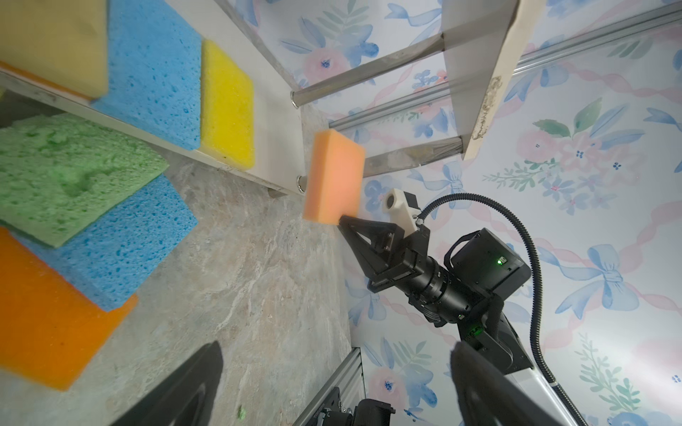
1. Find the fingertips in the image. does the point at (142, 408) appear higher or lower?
lower
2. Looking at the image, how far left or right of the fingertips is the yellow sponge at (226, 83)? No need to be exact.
12 cm to the left
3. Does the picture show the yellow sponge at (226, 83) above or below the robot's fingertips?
above
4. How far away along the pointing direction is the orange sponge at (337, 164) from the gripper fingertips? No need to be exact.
about 23 cm
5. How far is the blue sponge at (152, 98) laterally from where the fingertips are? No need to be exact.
15 cm to the left
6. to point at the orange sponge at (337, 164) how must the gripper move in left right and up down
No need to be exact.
1 cm to the right / 1 cm up
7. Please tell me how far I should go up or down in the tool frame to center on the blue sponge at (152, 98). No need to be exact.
8 cm up
